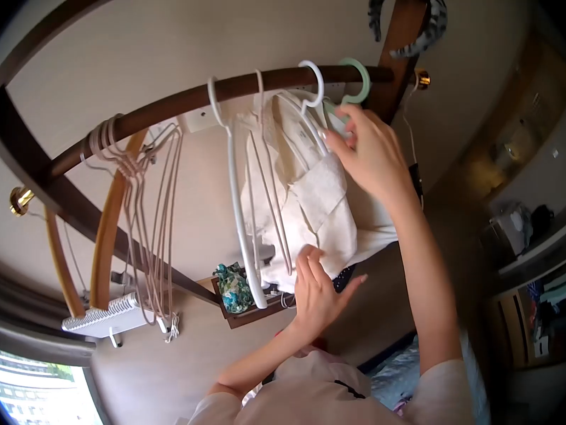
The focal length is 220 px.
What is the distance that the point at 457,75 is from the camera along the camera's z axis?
1.535 meters

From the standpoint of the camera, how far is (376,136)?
20.7 cm

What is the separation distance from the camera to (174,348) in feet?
3.797

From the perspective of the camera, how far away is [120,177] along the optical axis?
9.78 inches

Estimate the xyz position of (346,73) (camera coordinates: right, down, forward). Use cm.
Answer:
(9.1, -19.9, 25.6)

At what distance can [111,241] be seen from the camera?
21.4cm

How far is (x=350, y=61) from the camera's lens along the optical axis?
0.850 feet

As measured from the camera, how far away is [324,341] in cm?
125.7

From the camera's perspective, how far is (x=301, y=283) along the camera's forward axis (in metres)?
0.338

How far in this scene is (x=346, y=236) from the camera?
1.058ft

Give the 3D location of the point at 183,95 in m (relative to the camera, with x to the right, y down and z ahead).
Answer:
(-0.108, -0.129, 0.197)
